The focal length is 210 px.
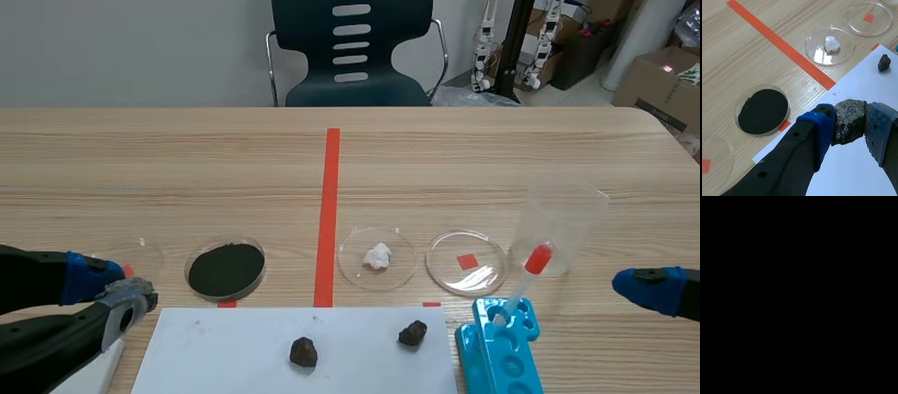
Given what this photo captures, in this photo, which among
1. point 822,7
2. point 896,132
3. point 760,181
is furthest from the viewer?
point 822,7

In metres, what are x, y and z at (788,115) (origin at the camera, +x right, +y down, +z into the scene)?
(-0.017, 0.029, 0.342)

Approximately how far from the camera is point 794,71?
0.383 meters

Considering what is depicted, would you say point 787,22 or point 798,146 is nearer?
point 798,146

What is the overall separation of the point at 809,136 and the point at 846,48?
318 millimetres

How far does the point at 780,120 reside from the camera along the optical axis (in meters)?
0.335

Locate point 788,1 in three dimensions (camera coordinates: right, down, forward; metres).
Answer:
(-0.022, -0.206, 0.475)

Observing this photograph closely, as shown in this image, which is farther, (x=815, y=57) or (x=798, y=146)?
(x=815, y=57)

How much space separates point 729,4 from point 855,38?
0.290 m

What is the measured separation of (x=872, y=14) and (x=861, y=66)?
13.4cm

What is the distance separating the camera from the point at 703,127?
0.358m

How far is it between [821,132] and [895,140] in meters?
0.039

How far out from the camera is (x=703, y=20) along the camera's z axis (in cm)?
48.3

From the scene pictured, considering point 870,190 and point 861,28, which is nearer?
point 870,190

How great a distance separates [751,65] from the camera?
1.326ft

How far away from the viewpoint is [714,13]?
1.608ft

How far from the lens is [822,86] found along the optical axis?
1.174 feet

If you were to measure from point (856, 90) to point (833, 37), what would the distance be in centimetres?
11.4

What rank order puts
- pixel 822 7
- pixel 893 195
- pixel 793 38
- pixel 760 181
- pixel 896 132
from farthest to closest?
pixel 822 7 → pixel 793 38 → pixel 893 195 → pixel 896 132 → pixel 760 181

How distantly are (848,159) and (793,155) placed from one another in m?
0.225

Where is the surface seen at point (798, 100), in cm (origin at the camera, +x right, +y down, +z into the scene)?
(-0.2, 0.5, 35.2)

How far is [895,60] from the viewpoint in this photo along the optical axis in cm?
35.7

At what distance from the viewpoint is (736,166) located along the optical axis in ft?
1.039
